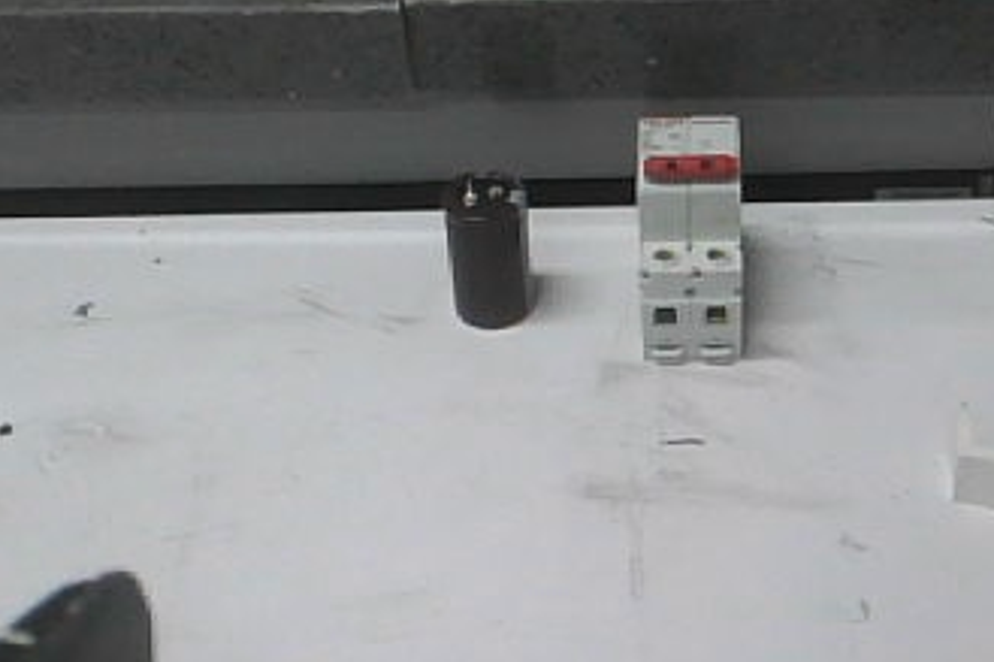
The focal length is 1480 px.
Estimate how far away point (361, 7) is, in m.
0.54
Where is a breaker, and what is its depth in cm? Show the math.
Location: (690, 155)
Opposite edges: (687, 120), (693, 358)
Span in the image = sqrt((693 - 687)**2 + (358 - 120)**2) = 238 px
Physical span ~ 8.3 cm
Depth = focal length * physical span / span in the image = 1480 * 8.3 / 238 = 51.6 cm
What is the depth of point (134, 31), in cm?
55.0
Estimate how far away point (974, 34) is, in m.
0.54
